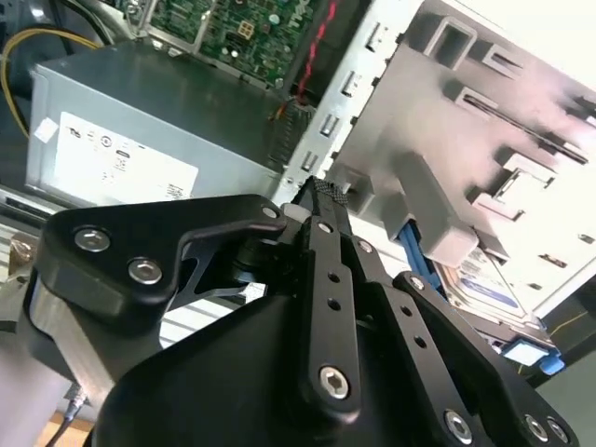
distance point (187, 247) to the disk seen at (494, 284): 312 millimeters
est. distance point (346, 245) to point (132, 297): 78 millimeters
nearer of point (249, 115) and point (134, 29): point (249, 115)
